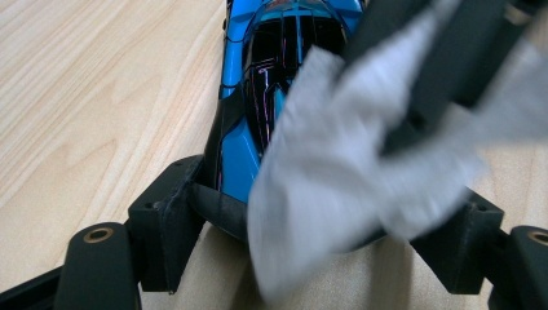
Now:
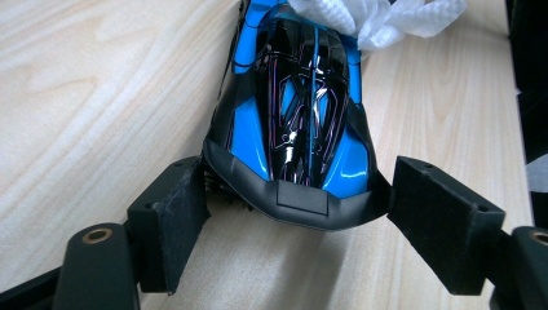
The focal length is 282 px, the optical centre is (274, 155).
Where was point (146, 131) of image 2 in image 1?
hidden
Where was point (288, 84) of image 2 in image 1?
[277, 92]
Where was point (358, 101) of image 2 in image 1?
moved
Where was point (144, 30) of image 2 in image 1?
[150, 80]
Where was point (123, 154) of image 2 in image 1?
hidden
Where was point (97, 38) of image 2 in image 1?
[113, 101]
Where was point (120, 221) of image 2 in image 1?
hidden
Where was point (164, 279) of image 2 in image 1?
on the gripper
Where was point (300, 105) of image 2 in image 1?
moved
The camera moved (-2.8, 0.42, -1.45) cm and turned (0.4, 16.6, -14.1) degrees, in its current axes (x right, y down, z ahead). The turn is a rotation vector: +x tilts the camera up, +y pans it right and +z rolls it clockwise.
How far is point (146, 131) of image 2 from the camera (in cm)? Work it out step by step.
Same point in image 1: hidden, so can't triangulate
Estimated depth ≈ 11.6 cm
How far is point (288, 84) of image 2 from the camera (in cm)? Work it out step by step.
Same point in image 1: (277, 92)
Lens distortion: small
Corrected for the turn = (277, 92) rotated by (-0.4, -16.6, 14.1) degrees = (210, 85)
Parallax in x = 210 − 288 = -78 px
Pixels from centre = 210 − 274 = -64 px
Depth = (focal length × move right − pixels from centre × move ahead) ÷ parallax = (282 × (-2.8) − (-64) × (-1.45)) ÷ (-78) = (-789.6 − 92.8) ÷ (-78) = -882.4 ÷ (-78) = 11.3 cm
